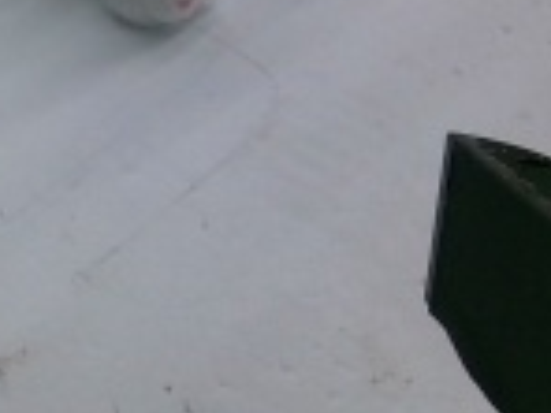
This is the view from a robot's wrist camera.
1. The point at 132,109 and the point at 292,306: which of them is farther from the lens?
the point at 132,109
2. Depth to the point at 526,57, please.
36.8 cm
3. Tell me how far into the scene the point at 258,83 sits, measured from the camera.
33.2 cm
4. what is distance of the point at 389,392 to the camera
25.4 cm
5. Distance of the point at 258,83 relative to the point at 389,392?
13.7 cm
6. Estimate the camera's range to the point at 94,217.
27.5 cm
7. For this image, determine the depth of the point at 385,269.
28.3 cm
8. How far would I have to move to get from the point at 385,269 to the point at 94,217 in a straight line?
9.9 cm
